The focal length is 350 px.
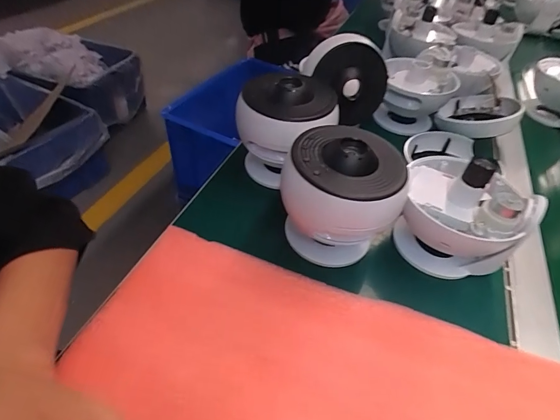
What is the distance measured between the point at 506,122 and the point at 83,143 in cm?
132.5

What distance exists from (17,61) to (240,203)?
1624 millimetres

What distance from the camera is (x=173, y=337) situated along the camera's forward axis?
280 millimetres

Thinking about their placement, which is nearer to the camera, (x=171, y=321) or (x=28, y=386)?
(x=28, y=386)

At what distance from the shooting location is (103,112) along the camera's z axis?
4.407ft

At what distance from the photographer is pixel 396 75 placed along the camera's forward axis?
50.7 centimetres

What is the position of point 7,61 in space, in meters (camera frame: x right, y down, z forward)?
(-1.109, -0.605, 1.396)

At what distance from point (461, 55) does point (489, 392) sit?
49.6 cm

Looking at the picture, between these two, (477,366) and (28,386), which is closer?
(28,386)

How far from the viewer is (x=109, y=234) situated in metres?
1.617

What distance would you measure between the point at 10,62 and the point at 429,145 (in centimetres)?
173.3

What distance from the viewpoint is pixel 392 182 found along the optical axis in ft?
0.957

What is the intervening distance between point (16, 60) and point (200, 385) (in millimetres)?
1807

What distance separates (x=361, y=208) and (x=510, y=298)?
0.201 metres

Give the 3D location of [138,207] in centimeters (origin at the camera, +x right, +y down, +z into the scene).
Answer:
(-65.0, -1.0, 158.7)

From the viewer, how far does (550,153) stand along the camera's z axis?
626 millimetres

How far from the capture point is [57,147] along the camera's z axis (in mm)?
1310

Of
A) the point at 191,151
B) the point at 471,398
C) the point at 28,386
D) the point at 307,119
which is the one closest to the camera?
the point at 28,386

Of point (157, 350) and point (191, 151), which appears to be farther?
point (191, 151)

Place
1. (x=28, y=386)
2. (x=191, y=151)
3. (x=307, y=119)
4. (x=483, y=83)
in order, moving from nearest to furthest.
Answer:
(x=28, y=386) → (x=307, y=119) → (x=483, y=83) → (x=191, y=151)

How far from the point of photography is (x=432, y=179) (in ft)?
1.208

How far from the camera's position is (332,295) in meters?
0.319

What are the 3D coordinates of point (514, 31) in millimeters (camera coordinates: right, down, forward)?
(423, -322, 630)
